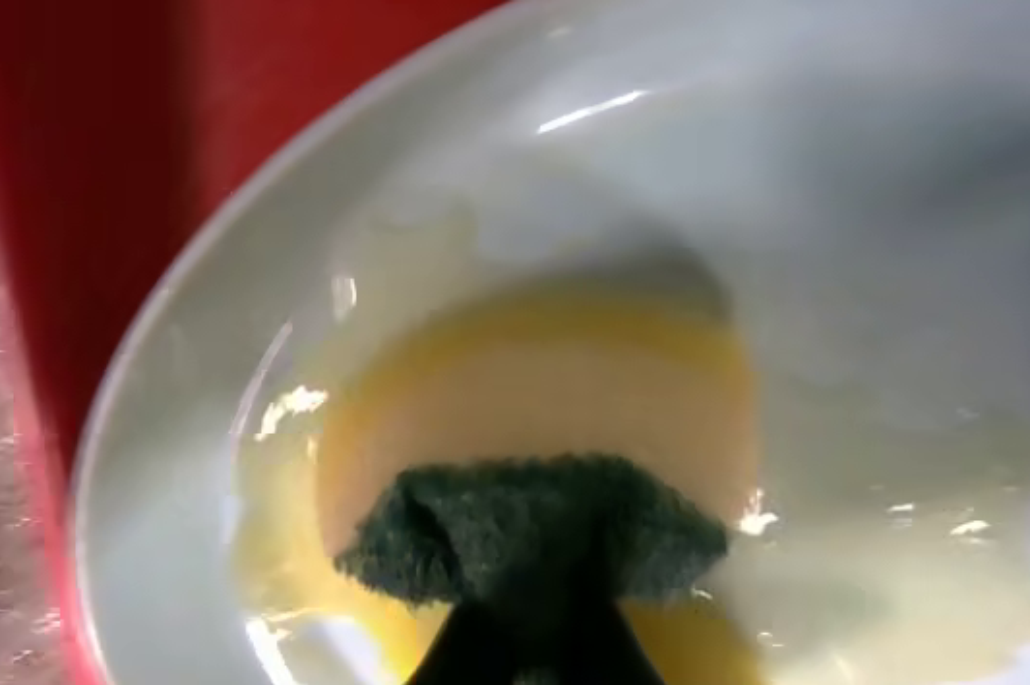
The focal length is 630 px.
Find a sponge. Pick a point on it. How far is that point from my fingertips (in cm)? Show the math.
Where the fingertips would meet: at (536, 572), depth ≈ 9.5 cm
Sponge: at (525, 540), depth ≈ 9.2 cm
Ahead = object depth − fingertip depth = 9.2 − 9.5 = -0.3 cm
Right of the fingertips ≈ -0.2 cm
Down from the fingertips ≈ -0.6 cm
Total distance = √(ahead² + right² + down²) = √((-0.3)² + (-0.2)² + (-0.6)²) = 0.7 cm
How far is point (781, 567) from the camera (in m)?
0.111
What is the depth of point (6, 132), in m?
0.075
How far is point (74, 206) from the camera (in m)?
0.079
